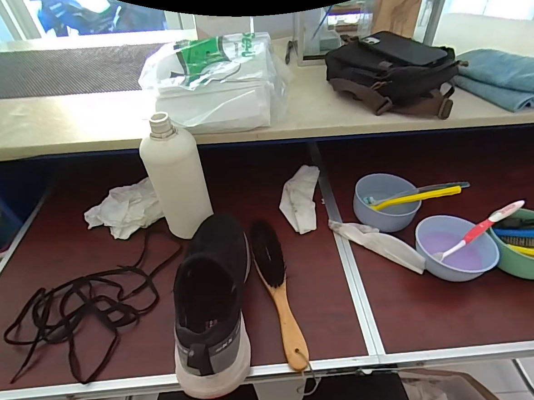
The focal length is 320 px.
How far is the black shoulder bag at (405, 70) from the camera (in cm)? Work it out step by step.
Edge pixels: (325, 56), (454, 90)
True size across the line of sight ≈ 25.0 cm
Apparent size = √((454 - 325)² + (90 - 56)²) = 133 px
Distance from the camera = focal length × true size / apparent size = 320 × 25.0 / 133 = 60.2 cm
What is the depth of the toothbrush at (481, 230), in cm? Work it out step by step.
Edge pixels: (436, 259), (522, 200)
True size across the line of sight ≈ 16.4 cm
Apparent size = √((522 - 436)² + (259 - 200)²) = 104 px
Distance from the camera = focal length × true size / apparent size = 320 × 16.4 / 104 = 50.5 cm
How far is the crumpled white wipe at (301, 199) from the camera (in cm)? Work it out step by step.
Edge pixels: (304, 165), (300, 234)
True size across the line of sight ≈ 13.9 cm
Apparent size = √((304 - 300)² + (234 - 165)²) = 69 px
Distance from the camera = focal length × true size / apparent size = 320 × 13.9 / 69 = 64.5 cm
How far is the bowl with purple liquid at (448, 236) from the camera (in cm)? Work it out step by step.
Edge pixels: (415, 248), (498, 248)
True size across the line of sight ≈ 13.2 cm
Apparent size = 498 - 415 = 83 px
Distance from the camera = focal length × true size / apparent size = 320 × 13.2 / 83 = 50.9 cm
